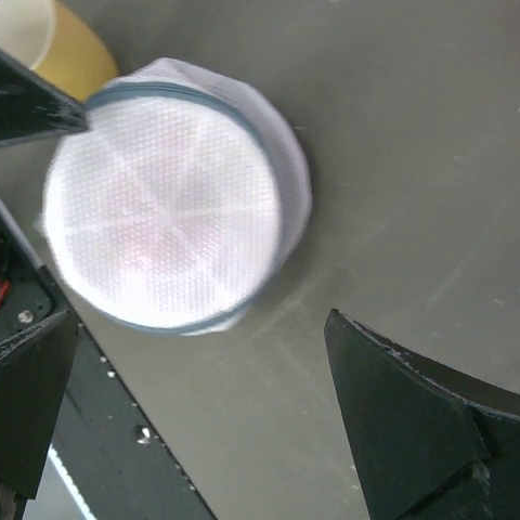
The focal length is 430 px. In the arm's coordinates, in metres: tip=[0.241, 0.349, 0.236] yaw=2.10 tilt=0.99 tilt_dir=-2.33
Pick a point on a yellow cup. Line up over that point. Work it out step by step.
Yellow cup: pixel (63, 64)
Where the gripper would land: (306, 303)
Offset right in the picture: about -0.188 m
Offset up in the picture: about 0.198 m
Picture right, in the arm's axes = (cos(yaw), sin(yaw)) = (cos(2.10), sin(2.10)) = (-0.505, 0.863)
Picture up, in the arm's axes = (-sin(yaw), cos(yaw)) = (-0.863, -0.505)
Move = offset right * picture right + offset up * picture up = -0.188 * (-0.505, 0.863) + 0.198 * (-0.863, -0.505) = (-0.076, -0.262) m
Goal = tip + move = (0.241, 0.349) + (-0.076, -0.262) = (0.165, 0.087) m
Distance to move = sqrt((-0.076)^2 + (-0.262)^2) = 0.273 m
Lined up before moving (within 0.02 m)? 0.273 >= 0.02, so no
